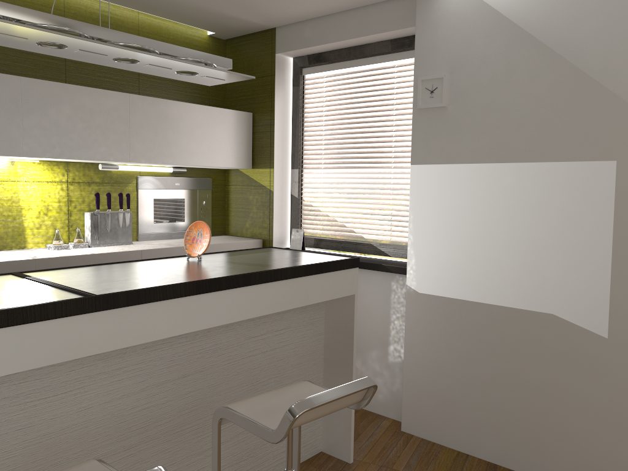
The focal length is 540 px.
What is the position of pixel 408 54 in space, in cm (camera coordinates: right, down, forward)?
(61, -117, 353)

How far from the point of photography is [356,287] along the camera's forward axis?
2.89 meters

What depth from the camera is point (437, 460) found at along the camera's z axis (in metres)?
3.02

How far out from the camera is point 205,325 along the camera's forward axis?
6.99 feet

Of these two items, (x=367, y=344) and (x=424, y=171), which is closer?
(x=424, y=171)

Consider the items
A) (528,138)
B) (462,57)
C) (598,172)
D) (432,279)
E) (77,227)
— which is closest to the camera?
(598,172)

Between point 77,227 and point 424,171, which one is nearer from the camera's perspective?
point 424,171

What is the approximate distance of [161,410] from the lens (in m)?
2.25

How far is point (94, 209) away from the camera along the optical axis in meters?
3.65

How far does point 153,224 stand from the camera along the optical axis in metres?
3.99

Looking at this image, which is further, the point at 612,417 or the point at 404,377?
the point at 404,377

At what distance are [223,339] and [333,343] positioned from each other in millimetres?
747

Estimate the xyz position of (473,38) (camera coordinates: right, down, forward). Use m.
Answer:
(0.86, -1.07, 2.94)

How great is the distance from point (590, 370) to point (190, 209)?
293 cm

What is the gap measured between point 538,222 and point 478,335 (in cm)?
70

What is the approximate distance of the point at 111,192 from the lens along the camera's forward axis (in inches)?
147

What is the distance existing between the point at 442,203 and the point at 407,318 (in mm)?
733

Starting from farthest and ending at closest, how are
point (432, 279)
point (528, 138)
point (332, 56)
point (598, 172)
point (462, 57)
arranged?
point (332, 56) → point (432, 279) → point (462, 57) → point (528, 138) → point (598, 172)

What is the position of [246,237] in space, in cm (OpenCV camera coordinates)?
(-54, 1, 437)

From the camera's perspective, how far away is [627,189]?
98.7 inches

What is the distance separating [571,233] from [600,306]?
375 mm

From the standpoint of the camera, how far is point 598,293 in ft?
8.57

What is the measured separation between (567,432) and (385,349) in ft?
3.87
